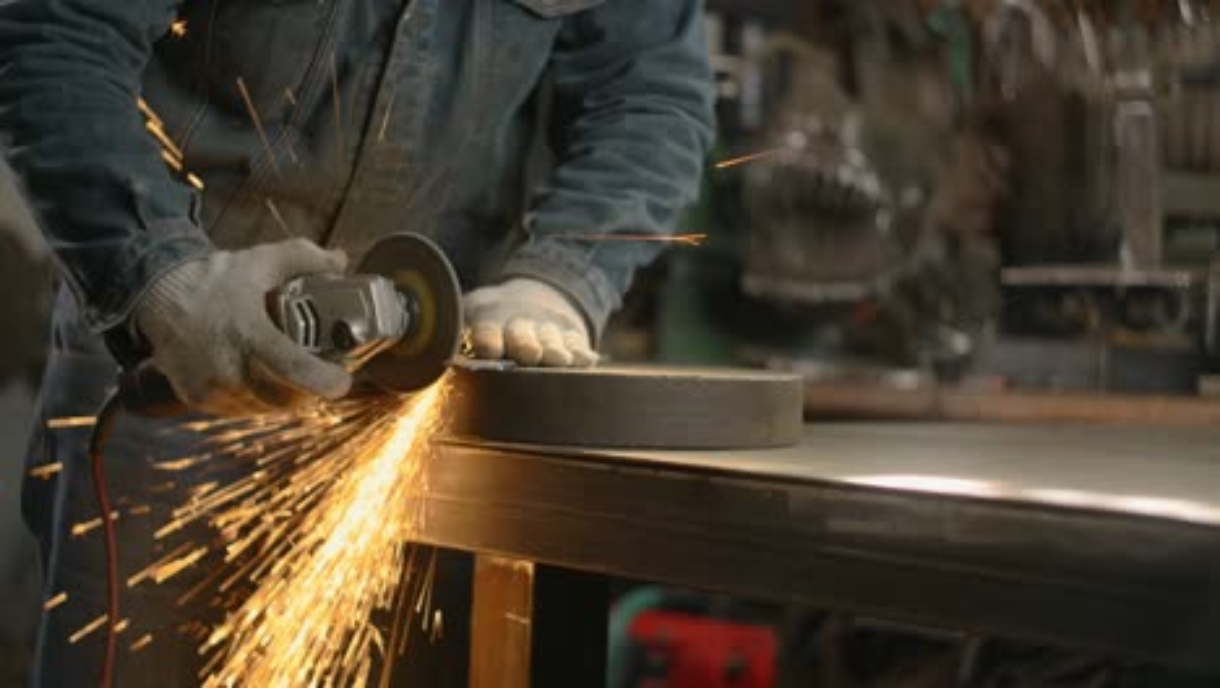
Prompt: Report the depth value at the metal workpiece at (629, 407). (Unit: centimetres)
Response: The camera is 185.4 cm from the metal workpiece at (629, 407).

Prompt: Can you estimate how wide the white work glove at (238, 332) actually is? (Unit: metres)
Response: Around 0.136 m, I'd say.

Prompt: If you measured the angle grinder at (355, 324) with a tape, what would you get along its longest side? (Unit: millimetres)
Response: It comes to about 269 mm.

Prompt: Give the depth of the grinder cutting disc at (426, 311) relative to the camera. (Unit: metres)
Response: Roughly 1.890 m.

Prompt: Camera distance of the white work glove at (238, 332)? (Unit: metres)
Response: Around 1.892 m.

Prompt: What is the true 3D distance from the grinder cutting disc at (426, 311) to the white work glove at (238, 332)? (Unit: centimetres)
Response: My estimate is 14.4 cm.

